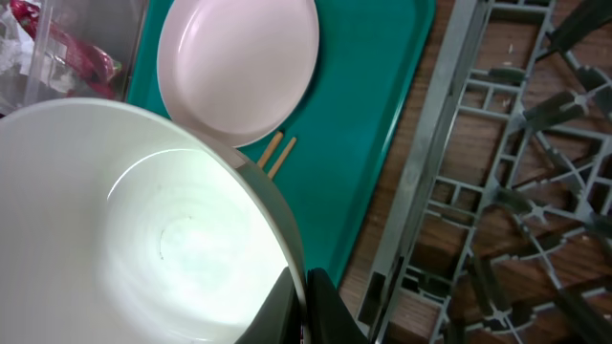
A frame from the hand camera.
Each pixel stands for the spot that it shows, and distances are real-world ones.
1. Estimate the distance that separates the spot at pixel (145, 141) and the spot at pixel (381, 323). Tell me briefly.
Straight line: 21.4 centimeters.
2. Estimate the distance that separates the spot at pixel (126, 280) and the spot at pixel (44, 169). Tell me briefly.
Straight line: 5.9 centimeters.
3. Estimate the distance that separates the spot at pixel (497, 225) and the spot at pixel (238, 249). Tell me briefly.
Straight line: 19.4 centimeters.
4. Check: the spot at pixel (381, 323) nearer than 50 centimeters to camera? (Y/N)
Y
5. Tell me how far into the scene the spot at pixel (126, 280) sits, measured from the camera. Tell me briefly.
Roughly 14.0 centimeters from the viewpoint.
